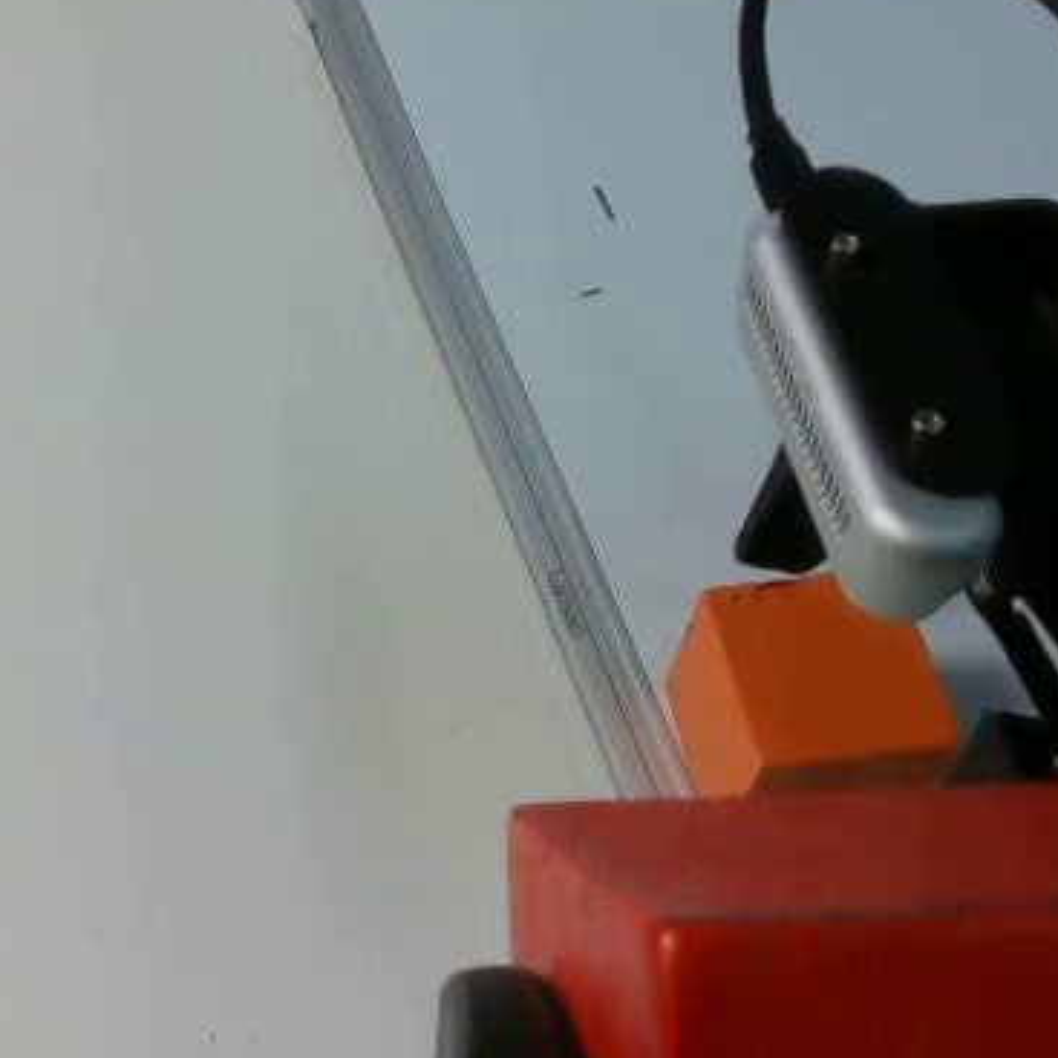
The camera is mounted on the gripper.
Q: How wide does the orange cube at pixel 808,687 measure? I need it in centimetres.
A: 6.9cm
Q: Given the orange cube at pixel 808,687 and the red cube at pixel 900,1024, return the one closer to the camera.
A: The red cube
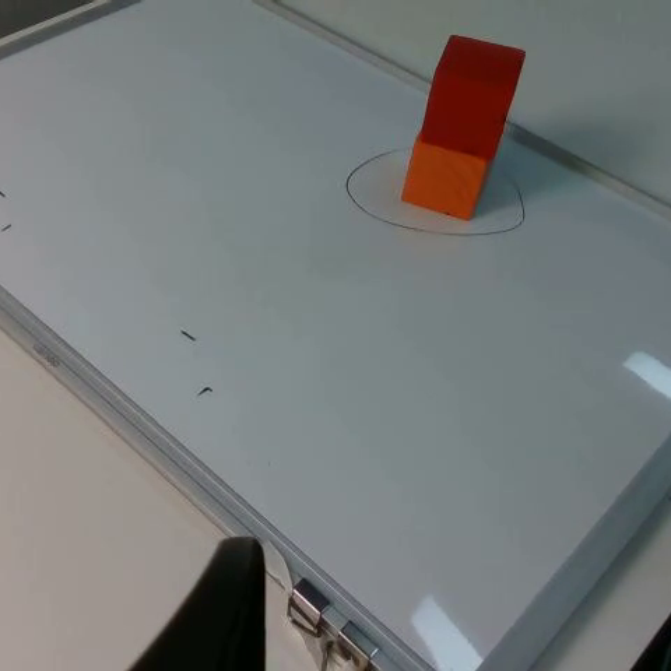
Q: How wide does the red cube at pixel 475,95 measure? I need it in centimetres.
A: 4.8cm
